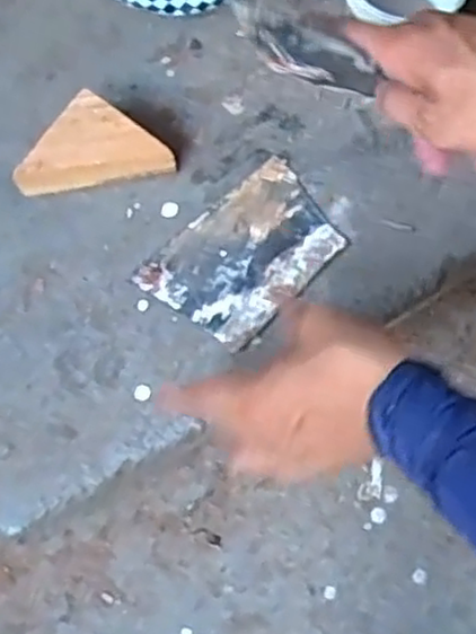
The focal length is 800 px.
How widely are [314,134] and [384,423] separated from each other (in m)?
0.29

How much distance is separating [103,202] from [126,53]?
0.13m

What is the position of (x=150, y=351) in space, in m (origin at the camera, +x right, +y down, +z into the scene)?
(-0.063, 0.024, 0.586)

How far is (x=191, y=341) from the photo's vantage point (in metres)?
0.58

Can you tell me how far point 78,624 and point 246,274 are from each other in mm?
300

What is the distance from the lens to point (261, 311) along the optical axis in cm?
58.7

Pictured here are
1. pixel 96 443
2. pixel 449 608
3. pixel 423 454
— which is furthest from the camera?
pixel 449 608

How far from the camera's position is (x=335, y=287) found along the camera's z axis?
590mm

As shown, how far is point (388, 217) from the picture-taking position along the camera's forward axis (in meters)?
0.60

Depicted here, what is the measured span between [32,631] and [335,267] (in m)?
0.36

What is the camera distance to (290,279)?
592 millimetres

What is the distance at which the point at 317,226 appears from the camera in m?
0.60

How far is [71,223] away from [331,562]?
12.97 inches

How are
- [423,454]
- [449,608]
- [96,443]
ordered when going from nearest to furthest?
[423,454] < [96,443] < [449,608]

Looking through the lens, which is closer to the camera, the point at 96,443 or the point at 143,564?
the point at 96,443

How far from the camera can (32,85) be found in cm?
63.7

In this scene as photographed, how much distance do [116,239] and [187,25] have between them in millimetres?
195

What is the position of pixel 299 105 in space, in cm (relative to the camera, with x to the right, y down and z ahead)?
(4.9, -16.9, 63.2)

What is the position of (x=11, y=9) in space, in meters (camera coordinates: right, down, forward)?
(-0.192, -0.260, 0.661)

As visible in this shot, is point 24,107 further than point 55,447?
Yes

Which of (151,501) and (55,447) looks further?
(151,501)

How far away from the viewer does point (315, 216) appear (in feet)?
1.99

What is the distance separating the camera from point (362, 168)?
0.61 m
